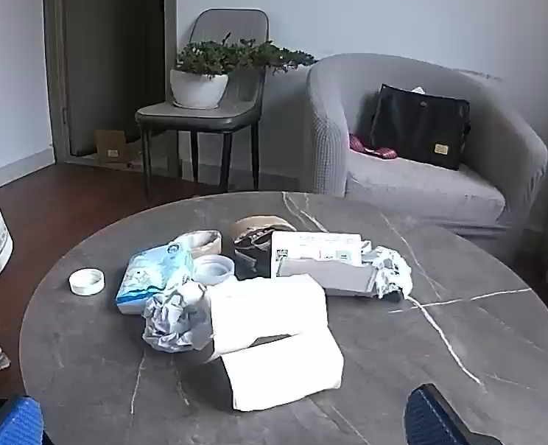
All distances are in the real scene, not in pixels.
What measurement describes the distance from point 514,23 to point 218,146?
4.581 ft

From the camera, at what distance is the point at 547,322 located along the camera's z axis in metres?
0.364

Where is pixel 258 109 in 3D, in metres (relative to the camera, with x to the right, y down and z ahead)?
(-0.052, -0.437, 1.715)

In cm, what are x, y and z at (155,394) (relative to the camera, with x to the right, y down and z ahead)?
(-7.5, 11.0, 26.7)

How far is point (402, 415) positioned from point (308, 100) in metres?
1.056

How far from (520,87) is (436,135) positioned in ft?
1.721

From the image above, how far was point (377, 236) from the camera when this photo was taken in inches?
20.01

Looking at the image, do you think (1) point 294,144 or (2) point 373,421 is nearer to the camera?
(2) point 373,421

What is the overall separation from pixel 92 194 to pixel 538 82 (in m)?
1.984

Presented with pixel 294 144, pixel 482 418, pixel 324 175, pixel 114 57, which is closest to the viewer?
pixel 482 418

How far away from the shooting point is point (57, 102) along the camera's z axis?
92.67 inches

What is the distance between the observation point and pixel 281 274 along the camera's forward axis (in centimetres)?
32.5

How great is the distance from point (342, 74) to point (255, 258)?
3.925 ft

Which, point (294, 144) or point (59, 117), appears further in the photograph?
point (59, 117)

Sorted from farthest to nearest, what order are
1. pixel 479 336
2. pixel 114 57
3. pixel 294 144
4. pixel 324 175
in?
pixel 114 57
pixel 294 144
pixel 324 175
pixel 479 336

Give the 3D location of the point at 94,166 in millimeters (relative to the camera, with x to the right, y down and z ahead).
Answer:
(-998, -330, 2395)

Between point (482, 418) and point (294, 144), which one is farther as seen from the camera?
point (294, 144)

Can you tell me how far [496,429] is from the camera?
249 mm

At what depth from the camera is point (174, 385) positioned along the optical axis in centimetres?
27.6

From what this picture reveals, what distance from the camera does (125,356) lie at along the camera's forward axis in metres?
0.298

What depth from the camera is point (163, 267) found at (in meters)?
0.368

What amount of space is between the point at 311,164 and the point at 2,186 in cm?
175.2

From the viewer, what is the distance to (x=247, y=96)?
1.755m
